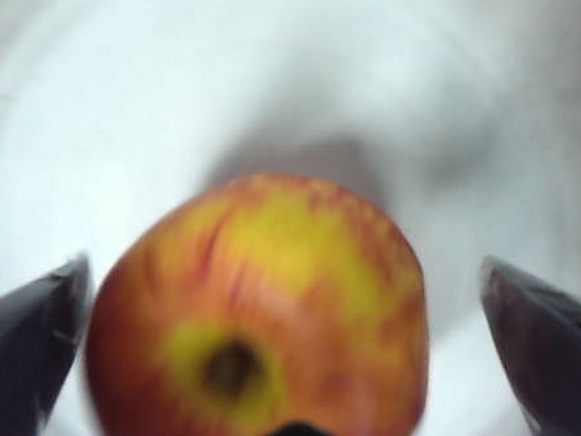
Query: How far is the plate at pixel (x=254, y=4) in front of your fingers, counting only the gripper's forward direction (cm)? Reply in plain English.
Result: For the fingertips to be even with the plate at pixel (x=254, y=4), the arm must advance 4.7 centimetres.
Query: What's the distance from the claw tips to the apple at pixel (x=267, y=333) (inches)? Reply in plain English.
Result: The gap from the gripper tips to the apple at pixel (x=267, y=333) is around 1.4 inches.
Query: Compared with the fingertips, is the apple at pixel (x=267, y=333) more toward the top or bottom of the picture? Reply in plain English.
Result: The apple at pixel (x=267, y=333) is nearer the bottom of the picture than the fingertips.
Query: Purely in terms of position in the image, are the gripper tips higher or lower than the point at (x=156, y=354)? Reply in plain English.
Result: The gripper tips are higher in the image.
